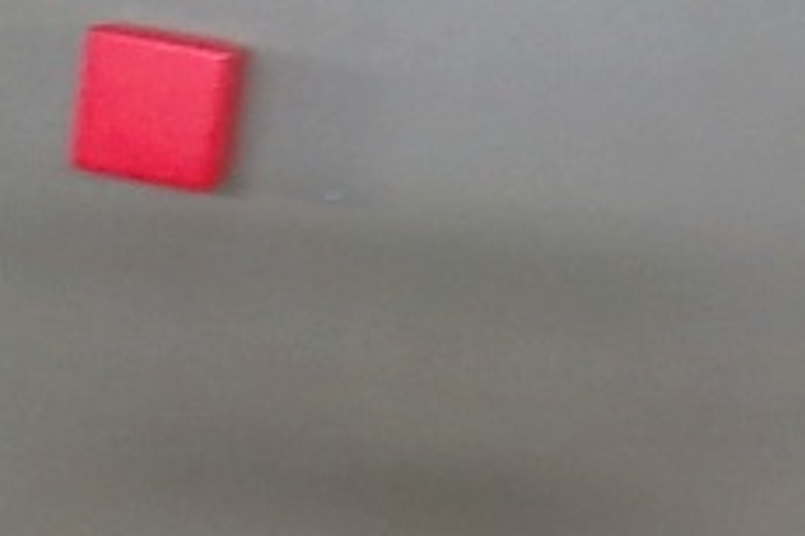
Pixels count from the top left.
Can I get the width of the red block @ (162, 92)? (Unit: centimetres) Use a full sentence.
The true width of the red block @ (162, 92) is 5.1 cm.
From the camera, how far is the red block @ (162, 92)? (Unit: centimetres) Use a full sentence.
Relative to the camera, the red block @ (162, 92) sits at a depth of 45.7 cm.
